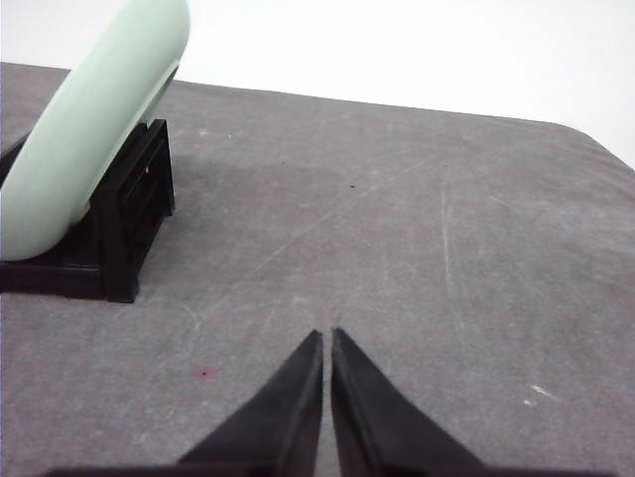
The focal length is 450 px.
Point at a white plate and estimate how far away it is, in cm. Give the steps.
Pixel: (111, 93)
Opposite edges: (50, 101), (119, 147)
Apparent span = √((119 - 50)² + (147 - 101)²) = 83 px
Actual span ≈ 4.1 cm
Distance = focal length · actual span / apparent span = 450 · 4.1 / 83 = 22.2 cm
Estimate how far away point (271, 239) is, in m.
0.362
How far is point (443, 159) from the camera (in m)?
0.539
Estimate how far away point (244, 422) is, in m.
0.076
